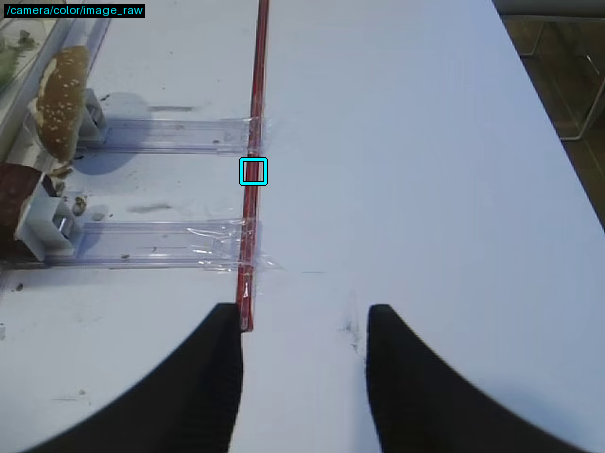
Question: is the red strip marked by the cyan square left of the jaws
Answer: Yep.

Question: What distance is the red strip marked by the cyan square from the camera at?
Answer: 37.7 centimetres.

